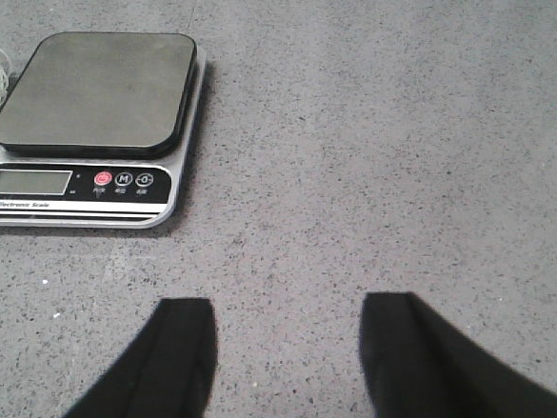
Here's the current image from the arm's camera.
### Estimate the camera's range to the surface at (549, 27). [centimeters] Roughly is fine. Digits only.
48

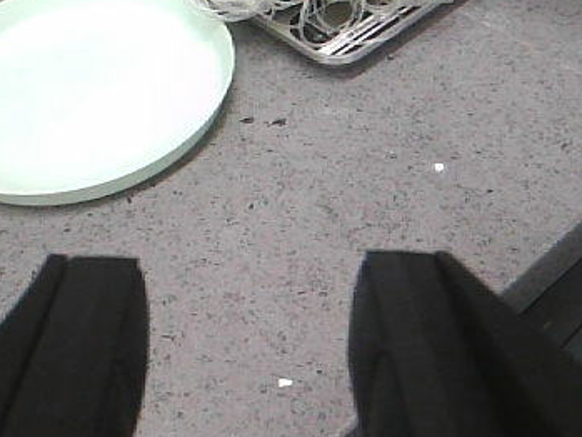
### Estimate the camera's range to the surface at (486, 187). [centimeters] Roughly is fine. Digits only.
40

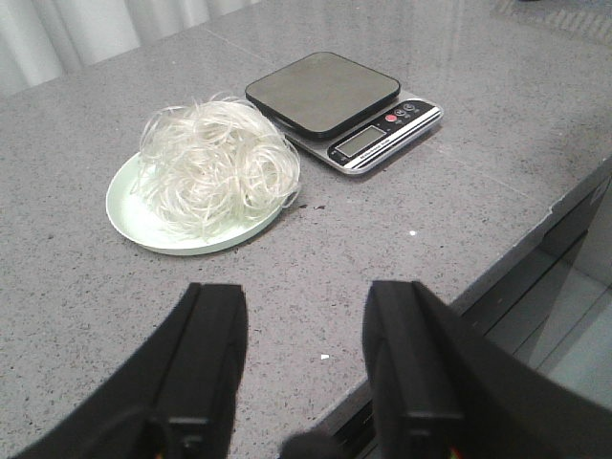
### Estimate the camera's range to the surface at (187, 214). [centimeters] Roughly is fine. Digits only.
41

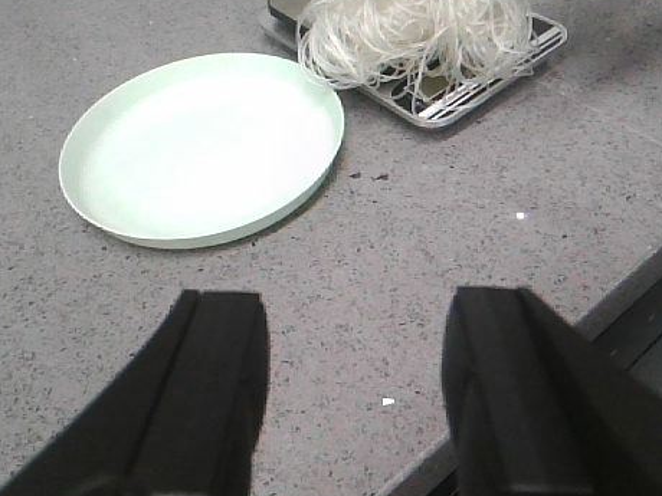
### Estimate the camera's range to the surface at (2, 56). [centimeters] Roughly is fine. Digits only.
59

